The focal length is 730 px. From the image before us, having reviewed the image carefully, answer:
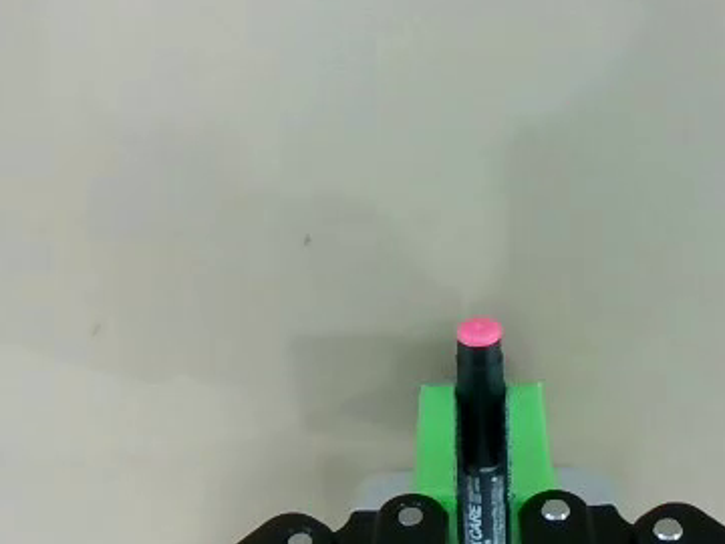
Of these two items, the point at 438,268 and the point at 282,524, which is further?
the point at 438,268

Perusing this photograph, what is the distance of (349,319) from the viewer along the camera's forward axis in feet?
0.533

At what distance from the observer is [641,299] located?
0.494 ft

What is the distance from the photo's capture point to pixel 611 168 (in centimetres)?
13.9

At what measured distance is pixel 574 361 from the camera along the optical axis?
0.524ft

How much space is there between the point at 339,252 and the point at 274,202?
0.68 inches

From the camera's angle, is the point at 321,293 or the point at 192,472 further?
the point at 192,472

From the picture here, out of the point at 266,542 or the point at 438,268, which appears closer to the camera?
the point at 266,542

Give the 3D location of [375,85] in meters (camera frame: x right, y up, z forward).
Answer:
(0.002, 0.036, 0.139)

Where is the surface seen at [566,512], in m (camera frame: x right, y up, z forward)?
(0.030, -0.036, 0.102)

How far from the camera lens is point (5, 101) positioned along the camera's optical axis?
0.151 m

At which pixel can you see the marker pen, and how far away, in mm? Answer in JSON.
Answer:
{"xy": [474, 375], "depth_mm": 132}

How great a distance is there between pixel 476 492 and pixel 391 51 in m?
0.084

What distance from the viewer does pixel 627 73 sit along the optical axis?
130mm

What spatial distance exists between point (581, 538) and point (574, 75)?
0.085 metres

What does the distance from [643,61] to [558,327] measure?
0.061 m

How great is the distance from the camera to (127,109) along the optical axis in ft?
0.485

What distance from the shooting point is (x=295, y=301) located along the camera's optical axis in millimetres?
163
